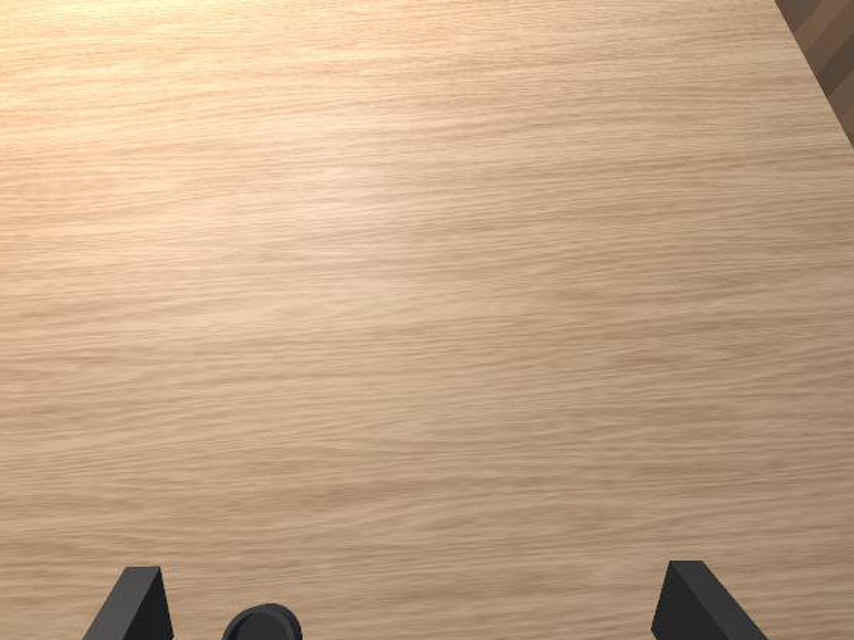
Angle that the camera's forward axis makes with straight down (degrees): 27
